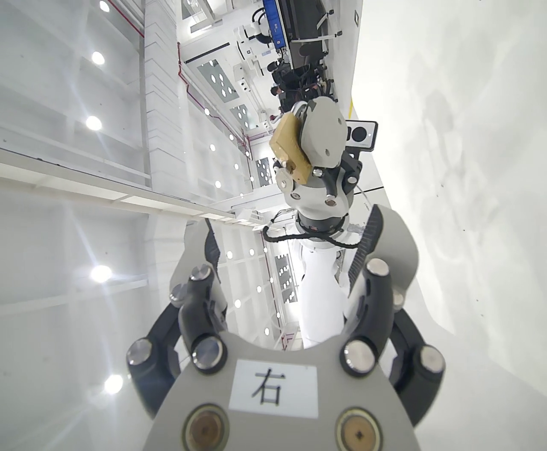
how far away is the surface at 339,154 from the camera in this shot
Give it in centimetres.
It's 18.3 cm away.
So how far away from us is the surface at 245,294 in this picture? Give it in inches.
226.5 in from the camera.
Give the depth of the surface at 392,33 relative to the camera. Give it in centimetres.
That's 27.9 cm.
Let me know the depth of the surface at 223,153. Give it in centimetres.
The surface at 223,153 sits about 641.5 cm away.
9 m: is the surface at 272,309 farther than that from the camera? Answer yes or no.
No.
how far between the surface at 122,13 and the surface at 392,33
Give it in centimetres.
I'd say 654.4 cm.
